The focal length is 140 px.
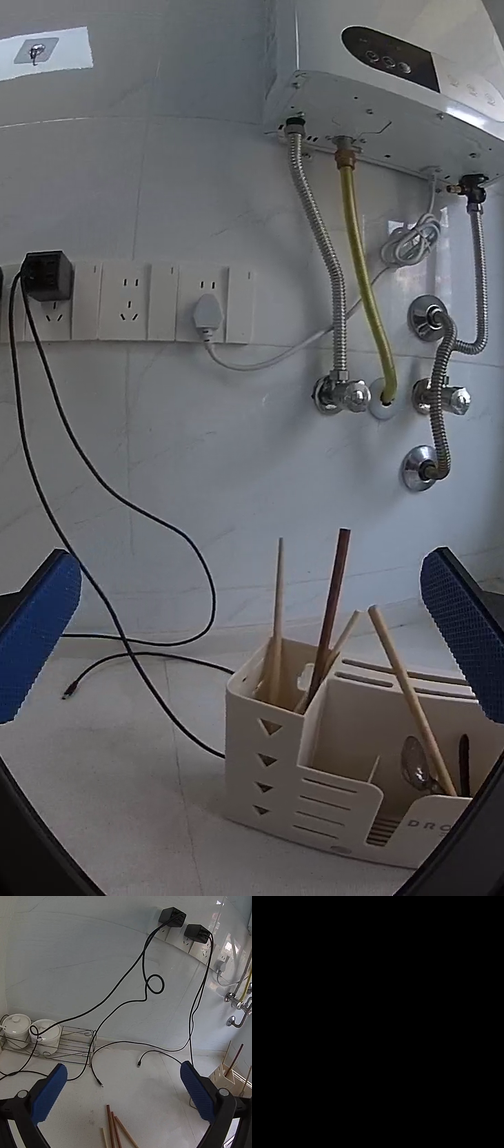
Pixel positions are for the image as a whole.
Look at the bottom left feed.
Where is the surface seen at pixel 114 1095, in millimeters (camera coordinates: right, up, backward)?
(-32, -207, -355)

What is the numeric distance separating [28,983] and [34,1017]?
121 millimetres

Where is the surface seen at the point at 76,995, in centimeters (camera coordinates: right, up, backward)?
(-14.5, 7.7, -38.8)

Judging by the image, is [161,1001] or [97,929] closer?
[97,929]

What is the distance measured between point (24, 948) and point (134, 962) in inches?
12.41

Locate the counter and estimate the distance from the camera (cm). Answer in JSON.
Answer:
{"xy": [149, 1091], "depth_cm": 40.1}

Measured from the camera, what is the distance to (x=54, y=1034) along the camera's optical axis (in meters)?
0.352

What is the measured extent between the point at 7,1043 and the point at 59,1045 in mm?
191

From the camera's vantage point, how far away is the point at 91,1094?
0.334 m

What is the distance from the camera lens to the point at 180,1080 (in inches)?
19.00

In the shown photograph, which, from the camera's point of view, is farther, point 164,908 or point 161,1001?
point 161,1001

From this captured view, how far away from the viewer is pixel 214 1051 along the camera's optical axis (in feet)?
2.348

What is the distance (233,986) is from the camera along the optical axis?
1.511ft

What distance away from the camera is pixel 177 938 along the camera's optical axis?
0.324 meters

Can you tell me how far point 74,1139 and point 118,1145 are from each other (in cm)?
10.3

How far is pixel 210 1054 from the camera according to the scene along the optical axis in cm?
70.9

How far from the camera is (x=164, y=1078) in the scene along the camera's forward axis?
1.538 ft

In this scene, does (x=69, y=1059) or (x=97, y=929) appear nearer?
(x=97, y=929)
